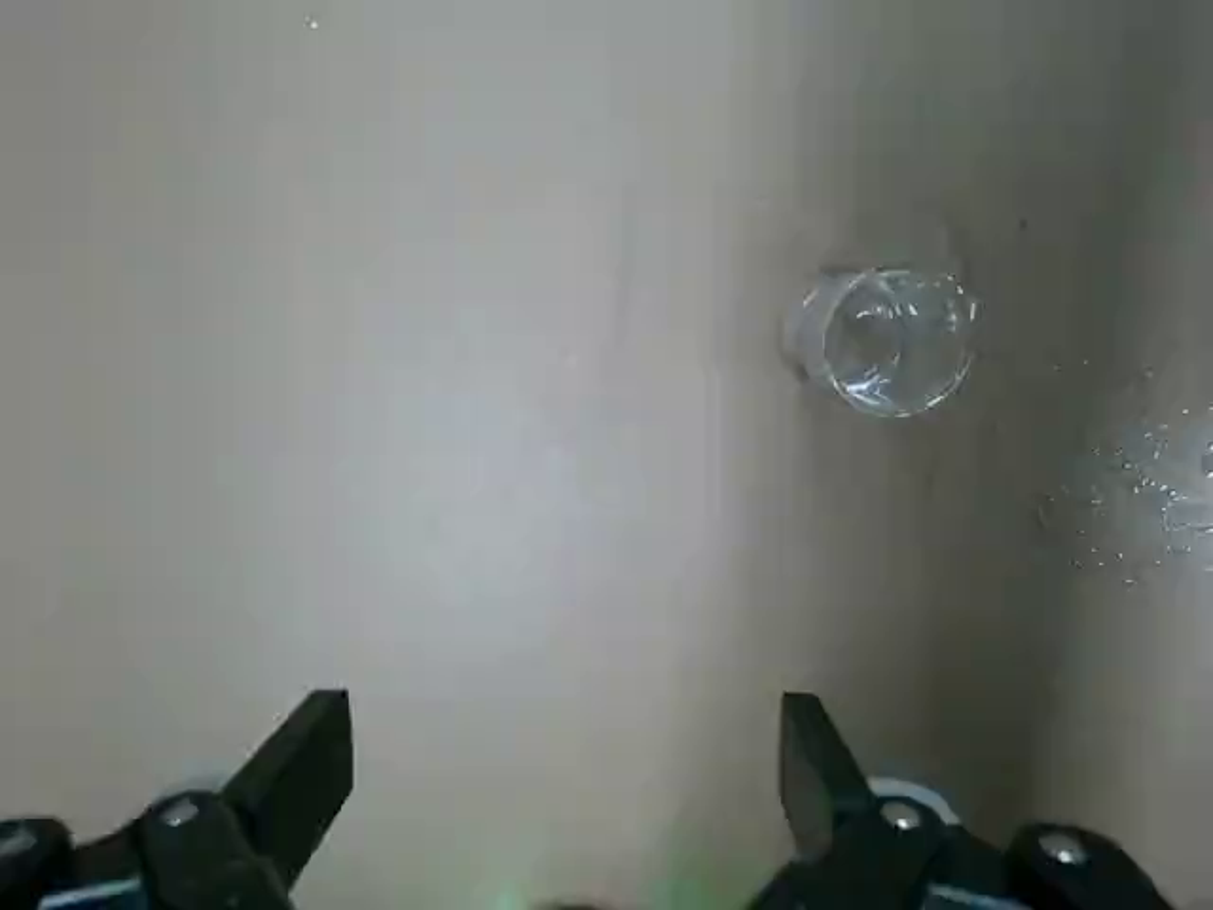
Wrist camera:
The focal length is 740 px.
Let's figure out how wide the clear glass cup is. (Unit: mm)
139 mm.
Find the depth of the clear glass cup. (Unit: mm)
560 mm.
